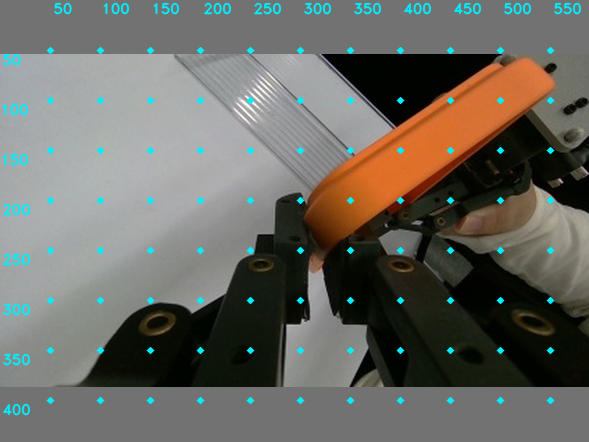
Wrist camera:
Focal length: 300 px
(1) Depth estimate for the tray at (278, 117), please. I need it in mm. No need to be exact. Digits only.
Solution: 374
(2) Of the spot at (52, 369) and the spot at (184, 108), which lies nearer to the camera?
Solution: spot at (52, 369)
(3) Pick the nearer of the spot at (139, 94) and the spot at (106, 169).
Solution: spot at (106, 169)
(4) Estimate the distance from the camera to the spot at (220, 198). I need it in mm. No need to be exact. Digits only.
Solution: 283
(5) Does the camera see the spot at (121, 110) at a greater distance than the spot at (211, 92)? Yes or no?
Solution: no
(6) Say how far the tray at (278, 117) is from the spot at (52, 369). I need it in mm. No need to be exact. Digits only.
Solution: 318
